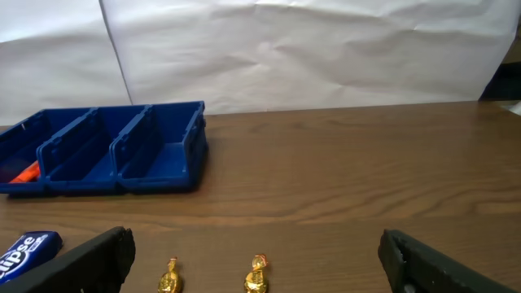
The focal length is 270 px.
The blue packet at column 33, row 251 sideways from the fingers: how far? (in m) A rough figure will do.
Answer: left 0.24 m
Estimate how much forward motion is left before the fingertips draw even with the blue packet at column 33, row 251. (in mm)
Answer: ~116 mm
